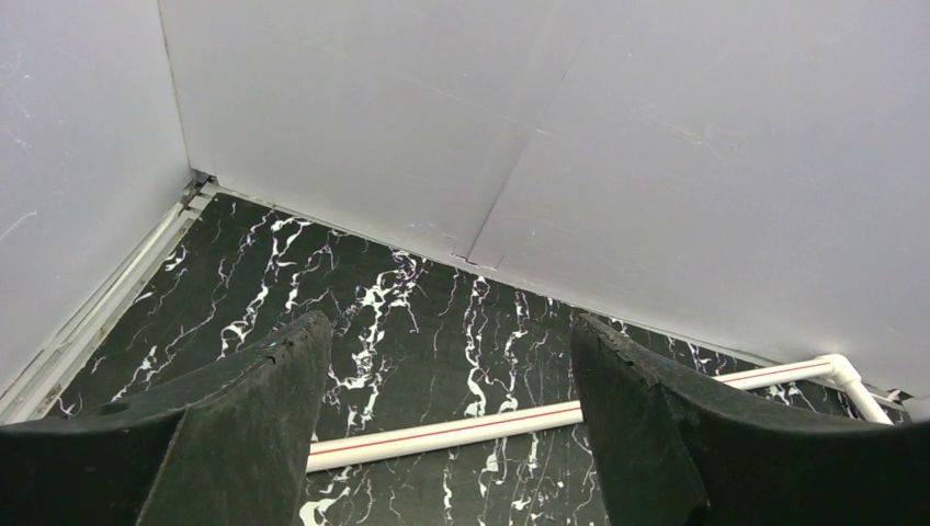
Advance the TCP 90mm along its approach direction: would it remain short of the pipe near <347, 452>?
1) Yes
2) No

2

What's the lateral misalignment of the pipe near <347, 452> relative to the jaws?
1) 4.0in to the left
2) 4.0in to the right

1

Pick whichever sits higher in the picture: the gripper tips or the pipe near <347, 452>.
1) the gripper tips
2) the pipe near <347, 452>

1

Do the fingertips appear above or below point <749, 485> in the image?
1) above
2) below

1

